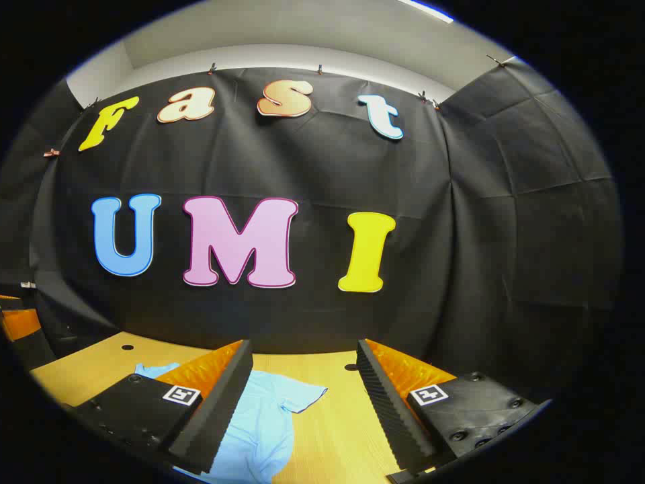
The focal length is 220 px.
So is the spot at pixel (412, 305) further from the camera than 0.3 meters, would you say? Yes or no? Yes.
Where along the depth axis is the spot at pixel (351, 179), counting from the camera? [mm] 715 millimeters.
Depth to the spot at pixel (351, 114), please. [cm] Roughly 75.2 centimeters.
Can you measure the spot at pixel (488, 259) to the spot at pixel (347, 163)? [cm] Somewhere around 64.8 centimeters.
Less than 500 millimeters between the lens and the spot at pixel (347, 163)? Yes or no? No.
